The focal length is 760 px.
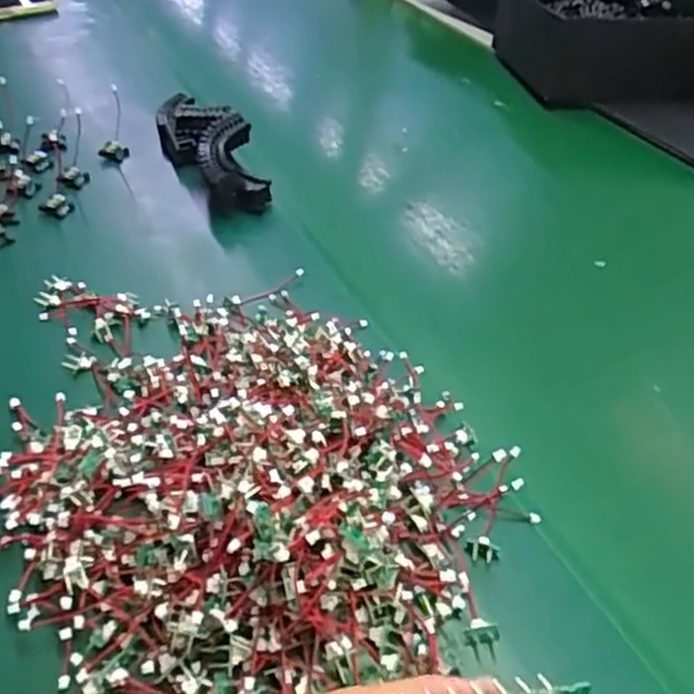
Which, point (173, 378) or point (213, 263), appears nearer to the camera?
point (173, 378)

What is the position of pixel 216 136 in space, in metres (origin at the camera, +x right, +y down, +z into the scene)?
(-0.111, -0.179, 0.629)

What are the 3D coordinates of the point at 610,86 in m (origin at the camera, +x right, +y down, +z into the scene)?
(0.296, -0.294, 0.857)

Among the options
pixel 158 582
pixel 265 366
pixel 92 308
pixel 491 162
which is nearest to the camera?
pixel 158 582

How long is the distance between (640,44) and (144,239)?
58.1 centimetres

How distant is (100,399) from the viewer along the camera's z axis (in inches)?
18.02

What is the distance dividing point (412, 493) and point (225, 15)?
158.9cm

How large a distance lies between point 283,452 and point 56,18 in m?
0.883

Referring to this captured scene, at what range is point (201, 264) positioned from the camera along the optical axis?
0.586 meters

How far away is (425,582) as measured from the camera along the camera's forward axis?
36.6cm

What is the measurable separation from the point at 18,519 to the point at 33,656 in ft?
0.220

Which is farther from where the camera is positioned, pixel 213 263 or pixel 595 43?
pixel 595 43

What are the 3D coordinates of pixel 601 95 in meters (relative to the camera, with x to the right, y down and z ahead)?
(0.287, -0.285, 0.862)

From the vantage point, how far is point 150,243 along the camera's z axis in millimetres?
595

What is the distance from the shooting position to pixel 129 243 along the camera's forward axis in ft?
1.945

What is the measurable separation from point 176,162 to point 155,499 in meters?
0.401

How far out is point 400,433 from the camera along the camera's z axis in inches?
15.89

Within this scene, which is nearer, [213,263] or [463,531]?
[463,531]

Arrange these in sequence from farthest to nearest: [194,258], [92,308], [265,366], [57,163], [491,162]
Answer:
[491,162] → [57,163] → [194,258] → [92,308] → [265,366]

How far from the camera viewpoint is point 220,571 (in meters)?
0.337

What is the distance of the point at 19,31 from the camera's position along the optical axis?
0.967 metres

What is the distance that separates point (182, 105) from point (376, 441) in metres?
0.439

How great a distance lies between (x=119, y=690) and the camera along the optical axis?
1.081 ft
